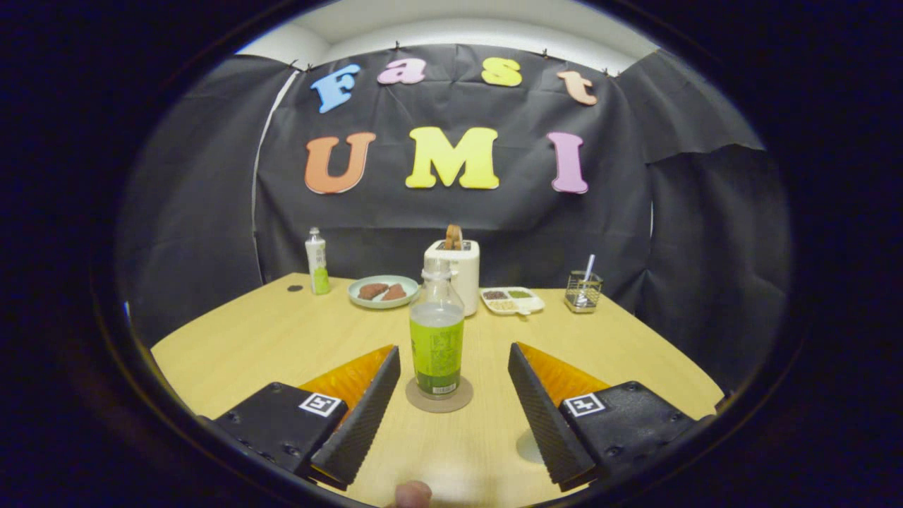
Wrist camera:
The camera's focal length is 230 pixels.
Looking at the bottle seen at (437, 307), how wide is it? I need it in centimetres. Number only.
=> 5.5
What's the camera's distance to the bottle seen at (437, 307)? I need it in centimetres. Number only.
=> 22.4
